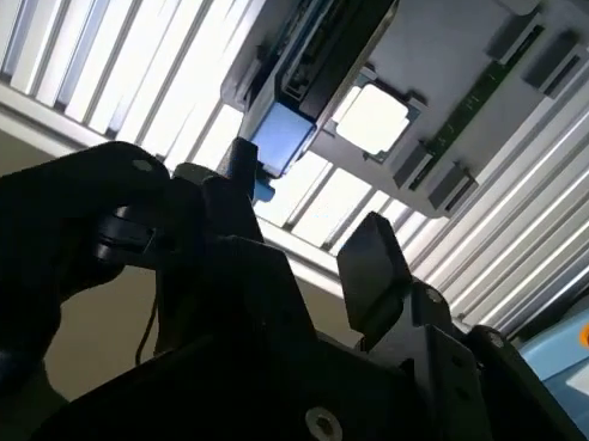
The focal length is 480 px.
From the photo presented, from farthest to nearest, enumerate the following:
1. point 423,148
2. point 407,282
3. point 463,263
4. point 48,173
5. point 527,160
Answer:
1. point 463,263
2. point 527,160
3. point 423,148
4. point 407,282
5. point 48,173

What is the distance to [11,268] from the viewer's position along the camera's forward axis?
70 millimetres

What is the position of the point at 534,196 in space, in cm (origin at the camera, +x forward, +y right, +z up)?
(39.7, 20.1, 2.0)

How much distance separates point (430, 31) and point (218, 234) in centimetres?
27.7

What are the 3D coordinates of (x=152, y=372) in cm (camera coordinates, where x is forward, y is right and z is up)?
(6.8, -2.1, -2.2)

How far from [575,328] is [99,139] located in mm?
434

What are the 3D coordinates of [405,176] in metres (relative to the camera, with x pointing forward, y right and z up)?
(0.355, 0.083, 0.033)

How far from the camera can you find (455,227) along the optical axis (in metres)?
0.409

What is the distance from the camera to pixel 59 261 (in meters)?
0.077

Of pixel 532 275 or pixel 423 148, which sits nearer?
pixel 423 148

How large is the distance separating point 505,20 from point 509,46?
0.078 feet

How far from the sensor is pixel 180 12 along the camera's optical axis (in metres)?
0.315

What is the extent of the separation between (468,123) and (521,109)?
5.7 centimetres

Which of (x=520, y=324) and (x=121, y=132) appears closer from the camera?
(x=121, y=132)

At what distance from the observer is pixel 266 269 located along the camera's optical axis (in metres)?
0.093

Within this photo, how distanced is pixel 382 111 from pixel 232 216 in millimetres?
246

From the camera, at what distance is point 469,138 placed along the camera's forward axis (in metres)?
0.358

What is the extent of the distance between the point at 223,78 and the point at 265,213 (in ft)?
0.379

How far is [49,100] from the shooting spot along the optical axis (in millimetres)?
342

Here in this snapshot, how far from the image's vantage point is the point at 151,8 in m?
0.313

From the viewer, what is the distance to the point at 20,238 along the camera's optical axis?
7.6cm

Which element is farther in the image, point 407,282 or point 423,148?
point 423,148

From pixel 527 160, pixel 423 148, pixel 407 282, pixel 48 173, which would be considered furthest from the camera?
pixel 527 160
